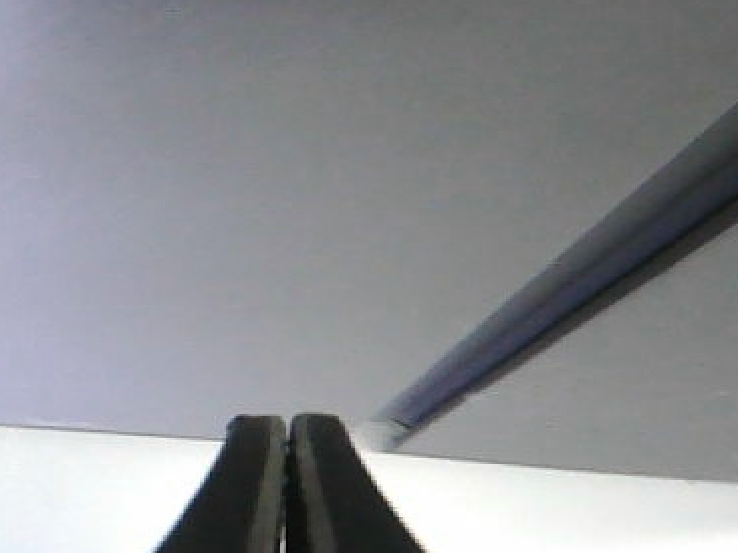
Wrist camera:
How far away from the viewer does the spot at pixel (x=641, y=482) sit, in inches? 45.2
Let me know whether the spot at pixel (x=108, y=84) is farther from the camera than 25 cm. Yep
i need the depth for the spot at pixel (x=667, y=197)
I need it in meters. 0.476
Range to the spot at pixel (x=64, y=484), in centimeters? 100.8
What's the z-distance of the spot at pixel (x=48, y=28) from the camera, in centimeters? 30.7
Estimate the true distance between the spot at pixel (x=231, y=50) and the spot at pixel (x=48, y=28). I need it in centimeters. 5.9
